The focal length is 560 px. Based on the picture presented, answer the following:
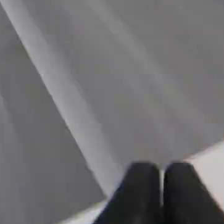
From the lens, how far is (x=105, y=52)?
135.0 cm

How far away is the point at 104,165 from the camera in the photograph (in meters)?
1.418

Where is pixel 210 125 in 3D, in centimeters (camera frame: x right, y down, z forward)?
(25.4, 3.6, 142.9)

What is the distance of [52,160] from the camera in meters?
1.396

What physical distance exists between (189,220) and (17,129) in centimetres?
130.7

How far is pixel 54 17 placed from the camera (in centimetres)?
129.7

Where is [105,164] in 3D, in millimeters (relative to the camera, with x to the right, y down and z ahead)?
(-15, 132, 1419)

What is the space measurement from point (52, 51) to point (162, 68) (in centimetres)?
27.6

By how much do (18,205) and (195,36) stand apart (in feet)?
1.996

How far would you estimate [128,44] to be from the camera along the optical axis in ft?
4.380

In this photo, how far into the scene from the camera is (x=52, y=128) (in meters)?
1.375

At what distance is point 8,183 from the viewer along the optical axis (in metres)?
1.413

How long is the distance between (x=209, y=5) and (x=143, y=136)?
36.8cm

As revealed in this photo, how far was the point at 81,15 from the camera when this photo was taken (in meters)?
1.298

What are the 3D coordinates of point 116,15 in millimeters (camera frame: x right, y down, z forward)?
(10, -231, 1314)

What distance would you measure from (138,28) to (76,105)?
242 mm

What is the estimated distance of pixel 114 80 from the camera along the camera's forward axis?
137.0 centimetres

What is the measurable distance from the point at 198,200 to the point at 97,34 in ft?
4.094
